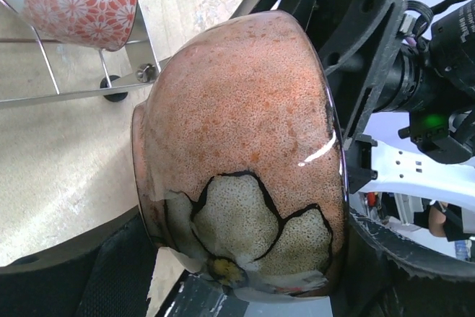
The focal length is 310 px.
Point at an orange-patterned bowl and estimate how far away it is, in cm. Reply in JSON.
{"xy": [237, 151], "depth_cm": 9.4}
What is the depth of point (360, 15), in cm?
16.0
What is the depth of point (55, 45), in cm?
24.2
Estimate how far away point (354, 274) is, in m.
0.098
